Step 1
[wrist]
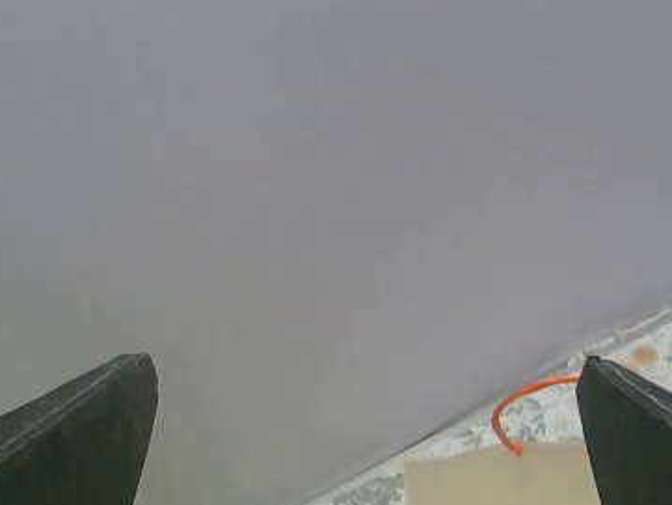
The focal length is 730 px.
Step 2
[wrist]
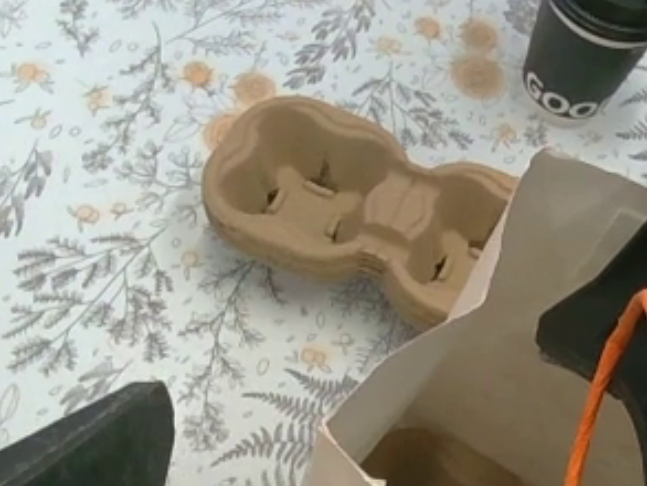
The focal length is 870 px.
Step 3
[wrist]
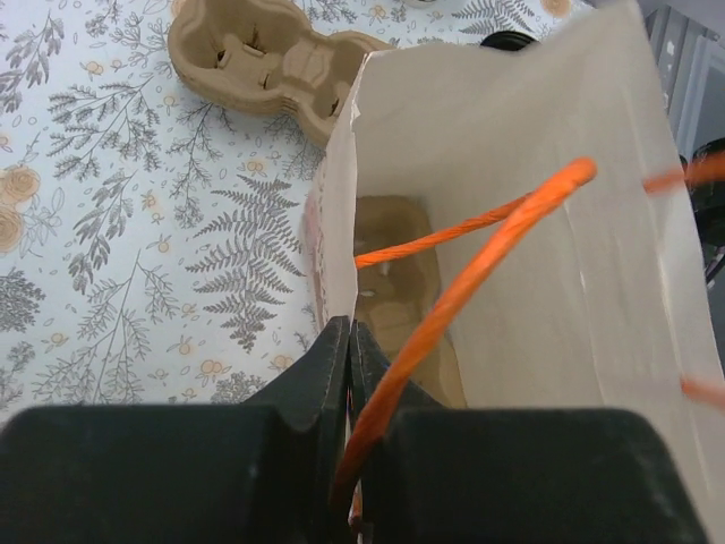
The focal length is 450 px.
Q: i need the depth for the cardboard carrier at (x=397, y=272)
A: 14.8 inches.
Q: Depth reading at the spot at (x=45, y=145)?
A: 14.5 inches.
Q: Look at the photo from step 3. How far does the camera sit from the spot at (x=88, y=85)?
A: 15.1 inches.
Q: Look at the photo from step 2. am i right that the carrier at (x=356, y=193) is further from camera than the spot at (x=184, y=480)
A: Yes.
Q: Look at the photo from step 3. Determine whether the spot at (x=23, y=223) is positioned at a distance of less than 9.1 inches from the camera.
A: No.
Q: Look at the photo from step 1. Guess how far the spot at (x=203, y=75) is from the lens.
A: 19.6 inches.
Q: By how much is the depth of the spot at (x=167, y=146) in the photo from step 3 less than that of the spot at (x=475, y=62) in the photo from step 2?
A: 9.7 inches.
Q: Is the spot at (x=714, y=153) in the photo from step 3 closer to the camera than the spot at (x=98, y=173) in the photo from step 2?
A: Yes.
